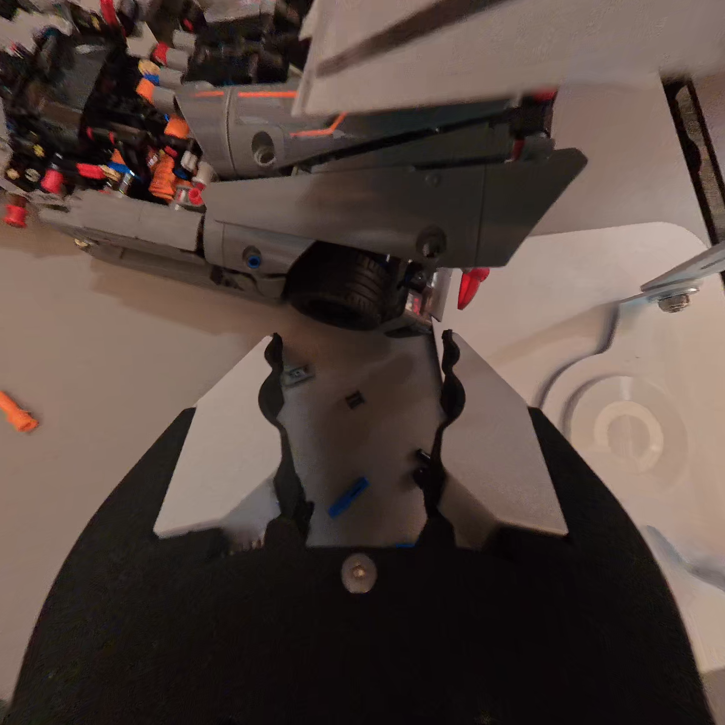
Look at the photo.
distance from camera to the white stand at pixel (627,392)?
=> ~155 mm.
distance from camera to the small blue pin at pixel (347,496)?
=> ~148 mm.
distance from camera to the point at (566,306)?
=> ~168 mm.
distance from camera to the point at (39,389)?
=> ~152 mm.
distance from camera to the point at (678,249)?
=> ~175 mm.
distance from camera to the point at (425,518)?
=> ~153 mm.
